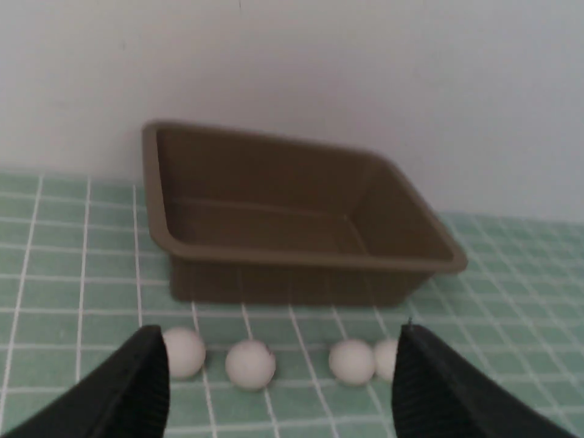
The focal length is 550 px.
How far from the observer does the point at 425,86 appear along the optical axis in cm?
65.7

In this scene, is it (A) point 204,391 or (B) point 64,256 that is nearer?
(A) point 204,391

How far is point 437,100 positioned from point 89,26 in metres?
0.402

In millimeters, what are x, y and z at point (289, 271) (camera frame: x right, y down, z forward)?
(-2, 43, 453)

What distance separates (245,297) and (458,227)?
344mm

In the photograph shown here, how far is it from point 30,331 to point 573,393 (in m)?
0.478

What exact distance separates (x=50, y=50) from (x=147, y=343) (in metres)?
0.496

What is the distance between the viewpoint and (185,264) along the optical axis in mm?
420

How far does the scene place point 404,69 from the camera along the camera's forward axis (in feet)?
2.081

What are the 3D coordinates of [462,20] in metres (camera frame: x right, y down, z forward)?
(0.186, -0.217, 0.616)

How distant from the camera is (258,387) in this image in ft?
1.352

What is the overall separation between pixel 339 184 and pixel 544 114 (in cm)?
30.3

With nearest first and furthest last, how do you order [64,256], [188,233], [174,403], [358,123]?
[174,403]
[64,256]
[188,233]
[358,123]

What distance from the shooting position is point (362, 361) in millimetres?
447

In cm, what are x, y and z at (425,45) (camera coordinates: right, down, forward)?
(14.8, -19.3, 62.2)

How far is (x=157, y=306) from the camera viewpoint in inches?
18.10

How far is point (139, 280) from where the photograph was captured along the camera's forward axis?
0.478m

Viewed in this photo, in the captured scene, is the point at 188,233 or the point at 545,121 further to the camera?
the point at 545,121

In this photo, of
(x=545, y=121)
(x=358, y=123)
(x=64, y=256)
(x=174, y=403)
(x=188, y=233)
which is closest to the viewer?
(x=174, y=403)

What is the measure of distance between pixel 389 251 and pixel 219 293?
0.694 ft

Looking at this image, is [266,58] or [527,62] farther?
[527,62]

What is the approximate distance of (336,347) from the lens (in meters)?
0.458

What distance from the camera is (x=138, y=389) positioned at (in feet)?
0.304
